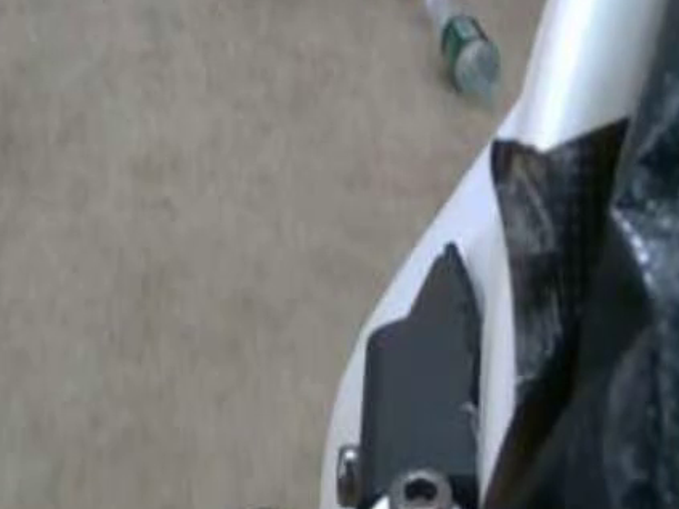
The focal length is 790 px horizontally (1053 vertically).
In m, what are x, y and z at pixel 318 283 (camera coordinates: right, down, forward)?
(-0.017, 0.020, 0.722)

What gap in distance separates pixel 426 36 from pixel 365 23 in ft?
0.280

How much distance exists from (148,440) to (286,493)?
0.345ft

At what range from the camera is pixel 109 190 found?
2.444ft

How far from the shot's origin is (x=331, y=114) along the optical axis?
90.1 centimetres

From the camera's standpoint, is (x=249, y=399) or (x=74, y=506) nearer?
(x=74, y=506)

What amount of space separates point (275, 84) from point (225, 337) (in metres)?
0.325

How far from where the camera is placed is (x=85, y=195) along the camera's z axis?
73.5cm

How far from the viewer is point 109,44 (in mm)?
897

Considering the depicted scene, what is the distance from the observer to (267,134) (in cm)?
84.9

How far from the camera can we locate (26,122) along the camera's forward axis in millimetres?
783

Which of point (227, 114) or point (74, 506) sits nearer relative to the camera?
point (74, 506)

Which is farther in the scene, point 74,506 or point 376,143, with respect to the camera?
point 376,143

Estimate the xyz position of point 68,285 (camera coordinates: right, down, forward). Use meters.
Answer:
(-0.221, 0.019, 0.662)

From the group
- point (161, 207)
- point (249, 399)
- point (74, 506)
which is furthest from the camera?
point (161, 207)

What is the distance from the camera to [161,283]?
0.684 m

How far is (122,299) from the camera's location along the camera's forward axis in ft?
2.181

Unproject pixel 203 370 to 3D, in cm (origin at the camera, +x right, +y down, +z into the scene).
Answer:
(-10.7, 6.9, 63.2)

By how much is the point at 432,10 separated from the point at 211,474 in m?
0.641

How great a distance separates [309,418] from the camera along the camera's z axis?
621 millimetres

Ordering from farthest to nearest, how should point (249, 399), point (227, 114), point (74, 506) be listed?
1. point (227, 114)
2. point (249, 399)
3. point (74, 506)

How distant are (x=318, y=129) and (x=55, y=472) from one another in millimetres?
429

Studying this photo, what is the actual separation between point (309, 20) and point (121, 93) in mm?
280
